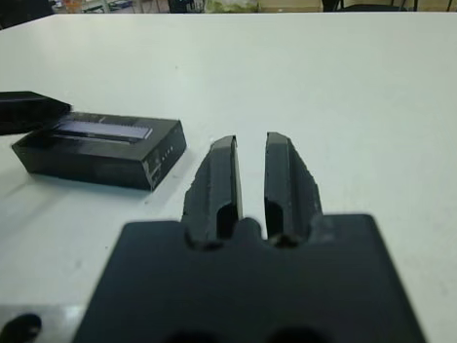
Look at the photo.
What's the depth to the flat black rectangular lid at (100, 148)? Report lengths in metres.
0.199
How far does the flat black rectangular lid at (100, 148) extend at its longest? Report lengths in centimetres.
12.0
